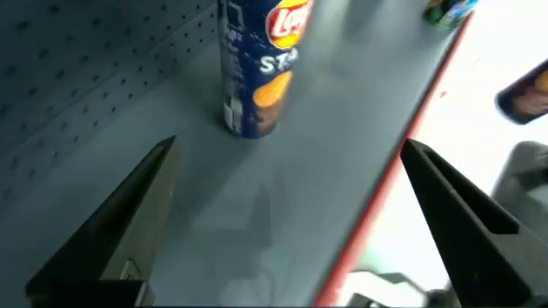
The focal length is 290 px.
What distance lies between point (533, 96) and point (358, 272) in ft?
1.317

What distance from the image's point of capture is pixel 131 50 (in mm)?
314

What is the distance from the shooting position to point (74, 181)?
0.300 metres

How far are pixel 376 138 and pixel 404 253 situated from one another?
0.140 metres

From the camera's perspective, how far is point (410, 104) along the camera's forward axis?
40.0 centimetres

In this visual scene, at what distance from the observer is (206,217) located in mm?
295

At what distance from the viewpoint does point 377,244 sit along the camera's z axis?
0.313 metres

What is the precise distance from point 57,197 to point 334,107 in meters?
0.336

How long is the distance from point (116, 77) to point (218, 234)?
0.207m

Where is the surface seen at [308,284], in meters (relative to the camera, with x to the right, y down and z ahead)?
(0.033, 0.126, 0.273)

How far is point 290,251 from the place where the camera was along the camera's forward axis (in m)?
0.286

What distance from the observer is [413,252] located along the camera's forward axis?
32.3 cm

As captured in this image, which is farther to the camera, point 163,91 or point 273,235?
point 163,91

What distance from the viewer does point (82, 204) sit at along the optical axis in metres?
0.288

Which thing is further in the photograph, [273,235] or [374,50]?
[374,50]

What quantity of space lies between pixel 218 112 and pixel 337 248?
0.214 metres

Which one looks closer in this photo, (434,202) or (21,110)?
(434,202)

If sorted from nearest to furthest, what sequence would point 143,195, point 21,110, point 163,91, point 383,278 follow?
point 143,195, point 21,110, point 383,278, point 163,91

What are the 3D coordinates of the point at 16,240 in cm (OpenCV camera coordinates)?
(-24.4, 8.2, 26.6)

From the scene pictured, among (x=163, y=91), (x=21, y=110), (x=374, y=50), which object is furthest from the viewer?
(x=374, y=50)

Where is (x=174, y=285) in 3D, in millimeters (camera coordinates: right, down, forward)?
(-93, 123, 261)

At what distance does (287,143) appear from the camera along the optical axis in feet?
1.148

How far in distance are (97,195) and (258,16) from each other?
241 mm
